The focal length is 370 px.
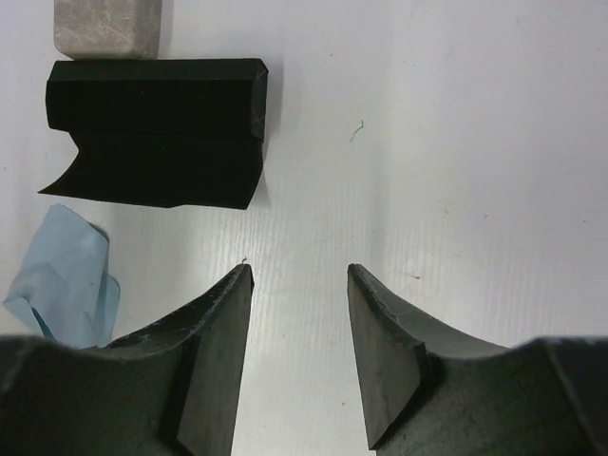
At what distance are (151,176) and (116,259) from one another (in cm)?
7.8

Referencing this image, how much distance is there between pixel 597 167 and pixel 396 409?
0.827ft

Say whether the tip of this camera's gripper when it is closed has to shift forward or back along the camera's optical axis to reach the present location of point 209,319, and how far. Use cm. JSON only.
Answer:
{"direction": "back", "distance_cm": 6.0}

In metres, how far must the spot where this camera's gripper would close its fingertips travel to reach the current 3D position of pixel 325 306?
0.132

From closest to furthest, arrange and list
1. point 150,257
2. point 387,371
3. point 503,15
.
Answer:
1. point 387,371
2. point 503,15
3. point 150,257

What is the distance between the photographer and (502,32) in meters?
0.245

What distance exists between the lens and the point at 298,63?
269 millimetres

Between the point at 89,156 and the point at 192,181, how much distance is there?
3.80 inches

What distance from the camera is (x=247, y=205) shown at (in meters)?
0.254

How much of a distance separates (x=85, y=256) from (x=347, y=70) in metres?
0.256

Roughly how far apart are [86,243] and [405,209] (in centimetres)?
25.7

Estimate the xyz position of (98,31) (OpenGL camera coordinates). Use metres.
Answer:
(-0.145, 0.139, -0.259)

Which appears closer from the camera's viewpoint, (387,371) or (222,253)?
(387,371)

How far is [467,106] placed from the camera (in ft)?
0.822

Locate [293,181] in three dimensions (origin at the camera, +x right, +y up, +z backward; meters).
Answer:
(-0.008, 0.035, -0.274)

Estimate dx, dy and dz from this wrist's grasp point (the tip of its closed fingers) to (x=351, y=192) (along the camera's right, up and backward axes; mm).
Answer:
(36, 43, -117)

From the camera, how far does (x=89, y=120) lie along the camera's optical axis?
283mm

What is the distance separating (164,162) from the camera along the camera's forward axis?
0.929ft

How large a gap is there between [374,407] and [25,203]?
0.345 meters

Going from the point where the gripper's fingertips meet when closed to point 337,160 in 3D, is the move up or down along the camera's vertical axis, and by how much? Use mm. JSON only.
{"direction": "up", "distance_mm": 67}

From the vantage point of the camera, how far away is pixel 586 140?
0.785 ft

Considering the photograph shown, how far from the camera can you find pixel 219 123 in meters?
0.265

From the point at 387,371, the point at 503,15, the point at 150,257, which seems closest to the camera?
the point at 387,371

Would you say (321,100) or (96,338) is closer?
(321,100)

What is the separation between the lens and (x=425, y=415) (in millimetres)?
61

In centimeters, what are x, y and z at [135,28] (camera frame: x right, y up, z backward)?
(-11.8, 14.0, -25.7)

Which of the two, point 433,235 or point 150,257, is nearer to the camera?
point 433,235
